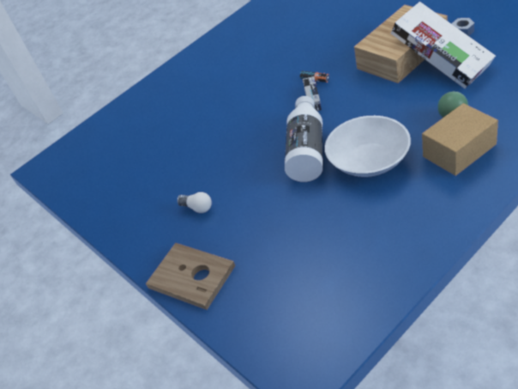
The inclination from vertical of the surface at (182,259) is 90 degrees.
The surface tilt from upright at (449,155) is 0 degrees.
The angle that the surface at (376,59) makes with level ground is 89 degrees.
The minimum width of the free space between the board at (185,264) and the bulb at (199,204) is 6.0 cm.
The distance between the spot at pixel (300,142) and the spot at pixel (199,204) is 17.2 cm.
